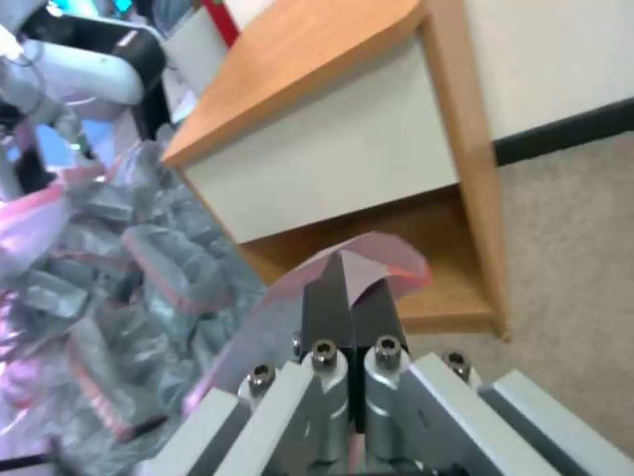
The camera sees the spot at (387, 74) at a depth of 0.319 meters.
From the lens, the spot at (187, 38) is about 1.007 meters away.
Of the two, the spot at (456, 216) and the spot at (190, 321), the one nearest the camera is the spot at (456, 216).
The distance from the camera to the spot at (607, 389) is 0.433 meters.
The z-distance from the camera to the spot at (387, 105) is 0.341 meters.
The distance from the camera to the spot at (528, 216) is 0.616 meters.
